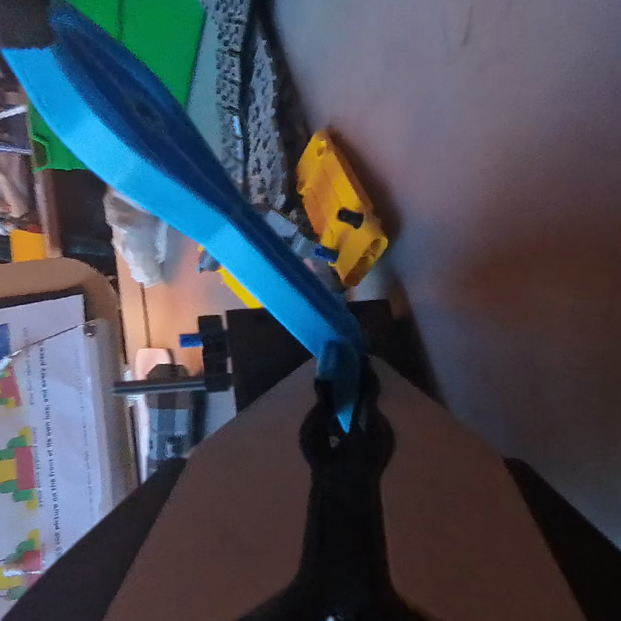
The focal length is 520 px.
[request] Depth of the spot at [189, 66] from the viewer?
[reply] The camera is 413 mm from the spot at [189, 66].
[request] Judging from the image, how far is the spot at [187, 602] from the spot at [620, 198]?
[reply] The distance is about 120 mm.
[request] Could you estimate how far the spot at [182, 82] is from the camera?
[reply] I'd say 420 mm.
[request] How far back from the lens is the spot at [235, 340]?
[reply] 170 mm from the camera.
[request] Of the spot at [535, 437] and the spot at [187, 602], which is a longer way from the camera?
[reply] The farther one is the spot at [535, 437].
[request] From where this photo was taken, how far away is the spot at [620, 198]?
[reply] Roughly 120 mm.
